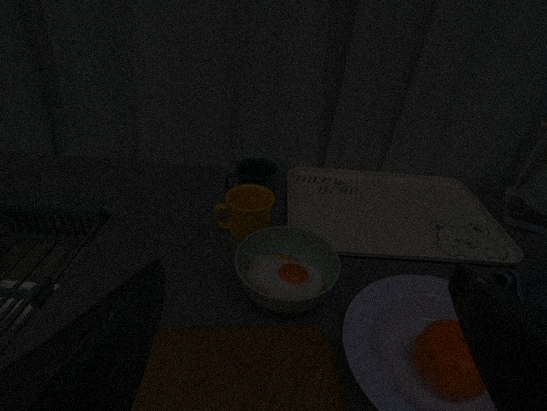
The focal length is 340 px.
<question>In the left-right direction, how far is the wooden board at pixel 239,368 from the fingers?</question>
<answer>Left 4.5 cm</answer>
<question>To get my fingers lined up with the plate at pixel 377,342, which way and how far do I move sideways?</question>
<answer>Right 10.8 cm</answer>
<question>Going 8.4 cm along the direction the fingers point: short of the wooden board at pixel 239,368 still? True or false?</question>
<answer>True</answer>
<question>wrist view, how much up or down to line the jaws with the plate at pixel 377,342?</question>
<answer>Down 25.4 cm</answer>
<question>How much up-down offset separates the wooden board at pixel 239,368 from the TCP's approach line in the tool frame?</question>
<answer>Down 25.3 cm</answer>
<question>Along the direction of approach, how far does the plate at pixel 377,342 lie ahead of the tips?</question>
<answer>Approximately 17.8 cm</answer>
